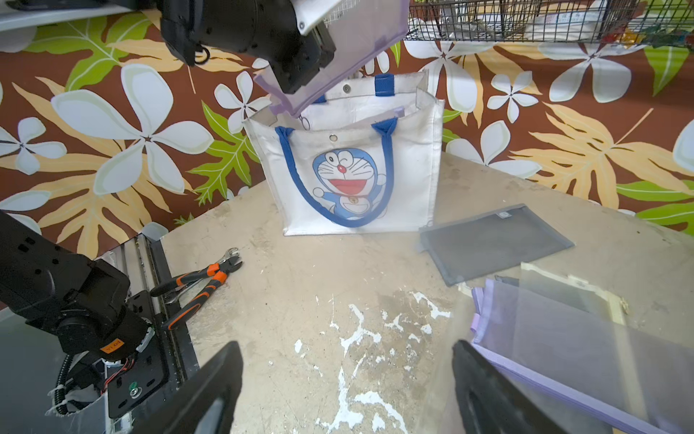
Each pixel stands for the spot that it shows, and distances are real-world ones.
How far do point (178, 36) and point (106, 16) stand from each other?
16.83 inches

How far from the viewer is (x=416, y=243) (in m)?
0.470

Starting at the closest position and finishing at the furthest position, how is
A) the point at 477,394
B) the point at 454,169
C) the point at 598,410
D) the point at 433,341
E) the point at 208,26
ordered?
the point at 477,394, the point at 208,26, the point at 598,410, the point at 433,341, the point at 454,169

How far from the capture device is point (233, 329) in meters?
0.400

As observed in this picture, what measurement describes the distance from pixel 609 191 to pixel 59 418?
3.173 ft

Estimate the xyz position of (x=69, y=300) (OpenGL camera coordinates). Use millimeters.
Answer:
(-332, -95, -292)

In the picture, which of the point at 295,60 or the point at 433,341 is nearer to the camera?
the point at 295,60

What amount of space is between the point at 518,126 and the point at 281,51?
533 millimetres

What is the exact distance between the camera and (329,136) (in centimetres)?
35.0

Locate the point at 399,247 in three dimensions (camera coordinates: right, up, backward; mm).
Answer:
(104, -56, -470)

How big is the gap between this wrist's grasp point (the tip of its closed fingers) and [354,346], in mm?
287

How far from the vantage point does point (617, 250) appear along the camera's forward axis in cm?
40.2

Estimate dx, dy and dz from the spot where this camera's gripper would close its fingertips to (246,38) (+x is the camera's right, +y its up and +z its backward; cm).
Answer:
(-8.6, 19.3, -11.4)

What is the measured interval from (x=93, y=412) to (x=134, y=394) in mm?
61

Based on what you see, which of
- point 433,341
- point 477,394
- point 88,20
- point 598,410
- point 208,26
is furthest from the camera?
point 88,20

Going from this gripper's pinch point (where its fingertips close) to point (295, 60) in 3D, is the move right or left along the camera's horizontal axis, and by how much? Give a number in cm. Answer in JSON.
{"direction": "left", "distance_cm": 5.5}

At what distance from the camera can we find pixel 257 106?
670mm

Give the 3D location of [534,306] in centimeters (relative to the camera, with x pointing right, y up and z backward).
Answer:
(24.8, -11.1, -32.0)

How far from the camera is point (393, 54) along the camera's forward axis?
0.681 metres

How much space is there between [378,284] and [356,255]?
0.074m

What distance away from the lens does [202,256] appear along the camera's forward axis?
530 mm

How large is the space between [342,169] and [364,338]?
0.818 ft

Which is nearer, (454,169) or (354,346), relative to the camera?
(354,346)

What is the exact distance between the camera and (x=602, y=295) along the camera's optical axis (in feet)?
1.086

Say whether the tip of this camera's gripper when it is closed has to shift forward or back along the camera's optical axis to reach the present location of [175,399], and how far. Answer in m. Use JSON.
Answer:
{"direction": "back", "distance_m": 0.030}

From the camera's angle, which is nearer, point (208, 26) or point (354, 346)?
point (208, 26)

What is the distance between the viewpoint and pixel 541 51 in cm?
44.7
